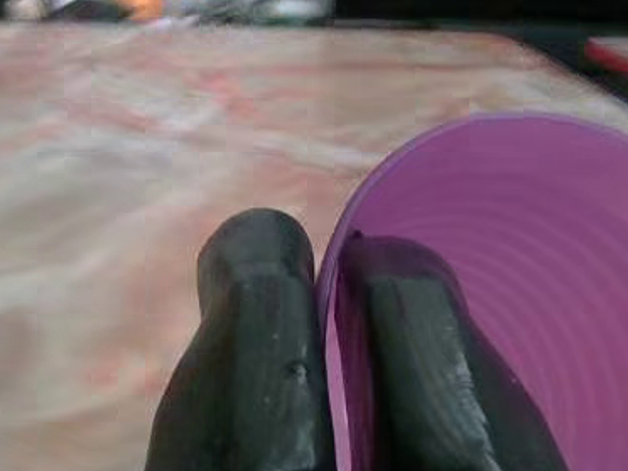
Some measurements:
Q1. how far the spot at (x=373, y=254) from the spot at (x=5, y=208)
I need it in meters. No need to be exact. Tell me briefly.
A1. From the spot at (x=373, y=254) to the spot at (x=5, y=208) it is 0.35 m.

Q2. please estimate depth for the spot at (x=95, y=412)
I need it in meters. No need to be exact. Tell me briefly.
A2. The estimated depth of the spot at (x=95, y=412) from the camera is 0.26 m.

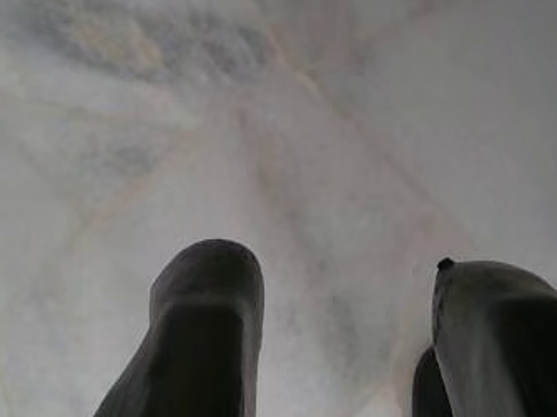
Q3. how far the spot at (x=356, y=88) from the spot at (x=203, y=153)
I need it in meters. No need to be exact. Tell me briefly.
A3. From the spot at (x=356, y=88) to the spot at (x=203, y=153) it is 0.17 m.

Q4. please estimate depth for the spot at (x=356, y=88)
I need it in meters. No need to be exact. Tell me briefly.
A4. The estimated depth of the spot at (x=356, y=88) from the camera is 0.68 m.

